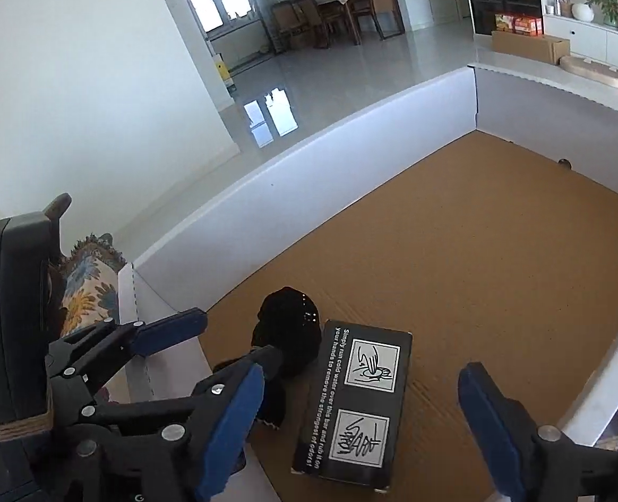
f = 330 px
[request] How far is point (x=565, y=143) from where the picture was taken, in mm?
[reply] 272
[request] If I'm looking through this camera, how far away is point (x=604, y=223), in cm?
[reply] 21.2
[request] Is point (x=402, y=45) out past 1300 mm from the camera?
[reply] Yes.
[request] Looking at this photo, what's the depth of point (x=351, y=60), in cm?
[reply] 292.4
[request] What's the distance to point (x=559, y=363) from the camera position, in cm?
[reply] 16.2
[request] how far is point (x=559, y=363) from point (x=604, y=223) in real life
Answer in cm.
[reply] 15.8
